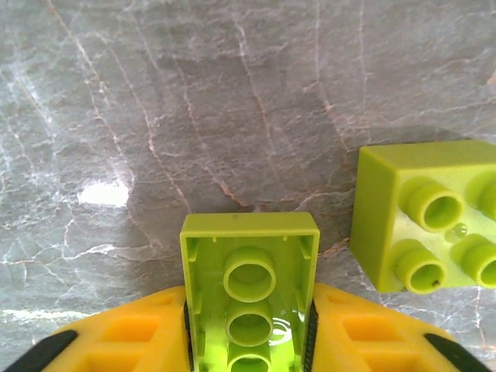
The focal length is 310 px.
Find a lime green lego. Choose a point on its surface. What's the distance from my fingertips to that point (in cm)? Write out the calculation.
Where the fingertips would meet: at (248, 299), depth ≈ 9.4 cm
Lime green lego: at (424, 226), depth ≈ 6.2 cm
Forward = object depth − fingertip depth = 6.2 − 9.4 = -3.2 cm
Right of the fingertips ≈ 3.6 cm
Down from the fingertips ≈ -2.7 cm
Total distance = √(forward² + right² + down²) = √((-3.2)² + 3.6² + (-2.7)²) = 5.5 cm
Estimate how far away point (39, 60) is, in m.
0.065
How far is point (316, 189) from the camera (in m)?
0.081
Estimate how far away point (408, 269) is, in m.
0.067
